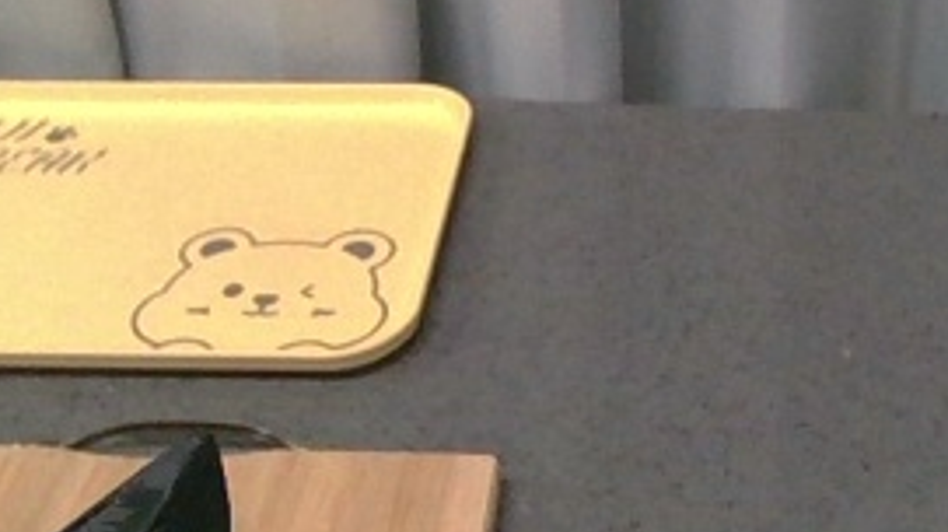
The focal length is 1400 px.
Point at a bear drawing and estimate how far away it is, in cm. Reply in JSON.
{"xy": [246, 295], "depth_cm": 59.1}
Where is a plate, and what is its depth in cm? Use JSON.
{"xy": [5, 225], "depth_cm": 63.9}
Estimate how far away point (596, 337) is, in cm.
57.2
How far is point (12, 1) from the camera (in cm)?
72.1
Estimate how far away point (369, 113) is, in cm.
73.2
